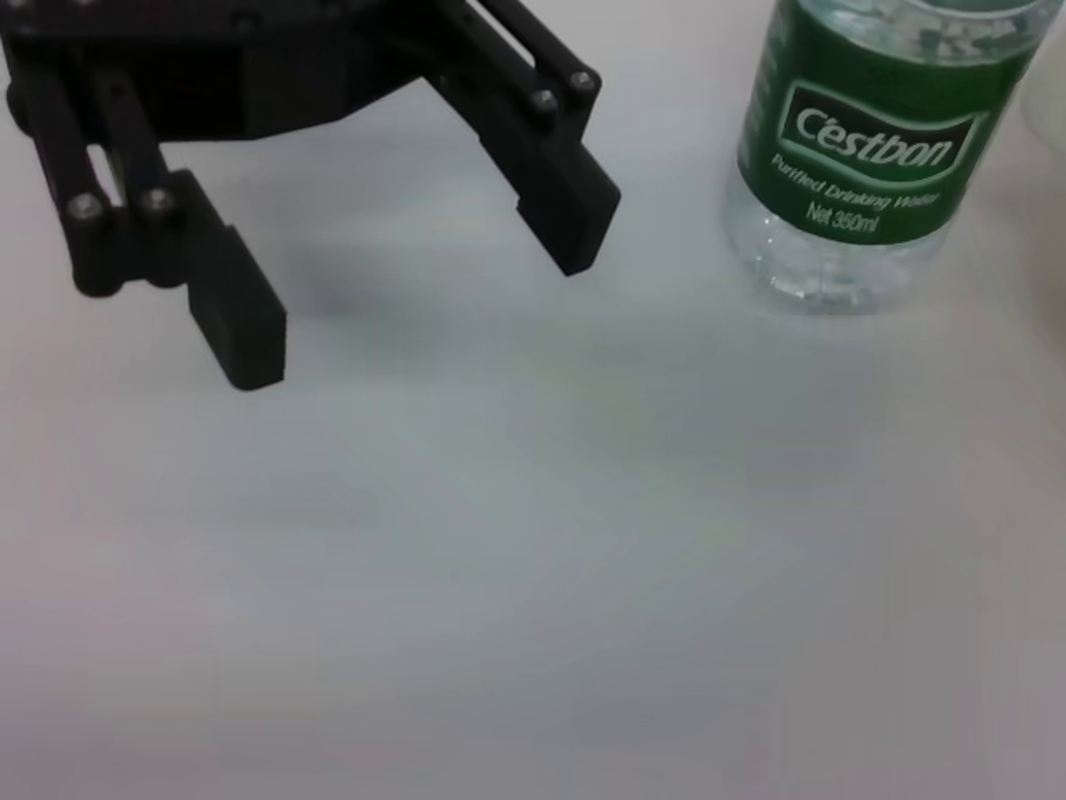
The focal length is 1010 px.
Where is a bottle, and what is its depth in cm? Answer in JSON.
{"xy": [883, 95], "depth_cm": 21.7}
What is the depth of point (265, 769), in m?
0.205
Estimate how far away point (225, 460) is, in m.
0.247
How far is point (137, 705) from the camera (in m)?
0.211
